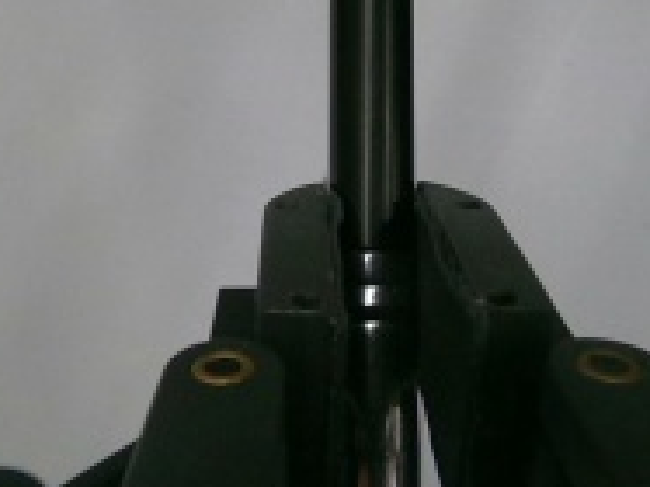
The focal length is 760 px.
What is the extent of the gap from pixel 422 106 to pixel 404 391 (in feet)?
0.460

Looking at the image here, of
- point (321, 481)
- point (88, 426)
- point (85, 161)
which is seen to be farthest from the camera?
point (85, 161)

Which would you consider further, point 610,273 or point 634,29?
point 634,29

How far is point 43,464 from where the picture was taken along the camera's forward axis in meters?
0.185

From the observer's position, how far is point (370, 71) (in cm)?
8.9

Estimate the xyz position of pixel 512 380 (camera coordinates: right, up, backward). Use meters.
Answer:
(0.017, -0.012, -0.069)

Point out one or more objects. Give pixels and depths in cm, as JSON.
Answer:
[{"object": "brush", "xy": [366, 50], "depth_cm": 8.9}]

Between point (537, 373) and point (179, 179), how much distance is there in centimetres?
15.3

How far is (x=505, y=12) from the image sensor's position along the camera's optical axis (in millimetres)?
225

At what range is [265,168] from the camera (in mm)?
209

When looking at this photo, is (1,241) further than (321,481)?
Yes

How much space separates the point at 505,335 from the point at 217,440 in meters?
0.027

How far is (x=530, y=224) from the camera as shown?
0.675 ft

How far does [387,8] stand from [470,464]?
0.170 feet

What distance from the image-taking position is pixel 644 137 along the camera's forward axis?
0.214 meters

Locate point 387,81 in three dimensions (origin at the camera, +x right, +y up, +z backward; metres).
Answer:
(0.007, 0.019, -0.089)

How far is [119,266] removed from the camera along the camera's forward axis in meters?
0.200

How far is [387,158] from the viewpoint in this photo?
89 mm
